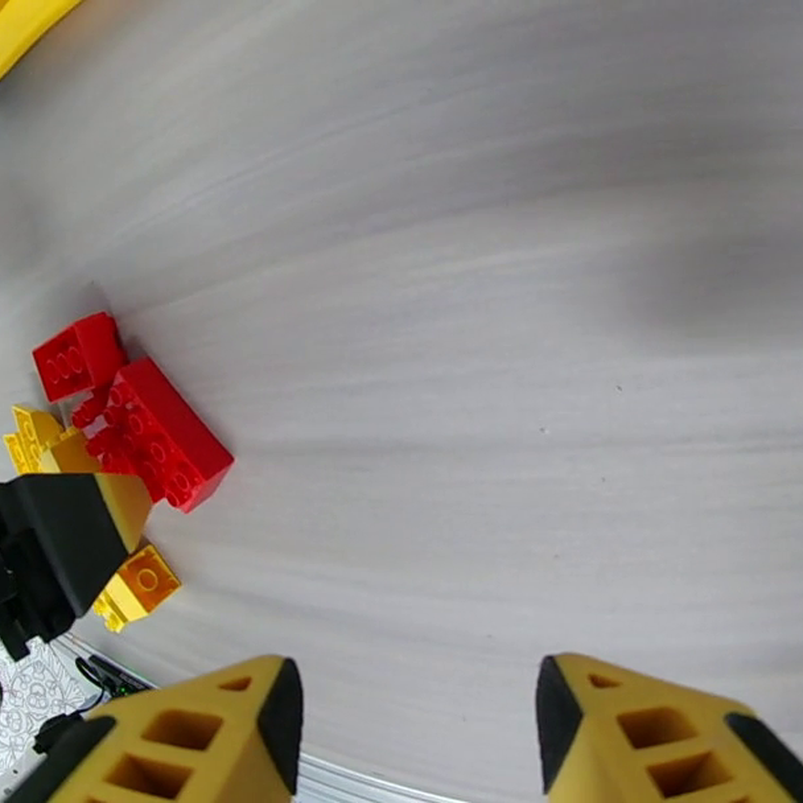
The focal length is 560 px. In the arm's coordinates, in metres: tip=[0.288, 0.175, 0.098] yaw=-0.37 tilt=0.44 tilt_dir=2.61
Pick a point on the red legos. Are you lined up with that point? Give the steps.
Red legos: at (163, 436)
Where the gripper would land: (561, 464)
Error right in the image ≈ -0.157 m
Error up in the image ≈ -0.014 m, after correcting for the viewing angle (in raw pixels, the point is above the landing spot)
Image right, in the arm's axes = (cos(yaw), sin(yaw)) = (cos(-0.37), sin(-0.37)) = (0.932, -0.362)
Image up, in the arm's axes = (-sin(yaw), cos(yaw)) = (0.362, 0.932)
Move = error right × image right + error up × image up = -0.157 × (0.932, -0.362) + (-0.014) × (0.362, 0.932) = (-0.151, 0.044) m
Target = tip + move = (0.288, 0.175) + (-0.151, 0.044) = (0.137, 0.219) m
Distance to move = √((-0.151)² + 0.044²) = 0.157 m
Lined up (within 0.02 m)? 0.157 ≥ 0.02, so no
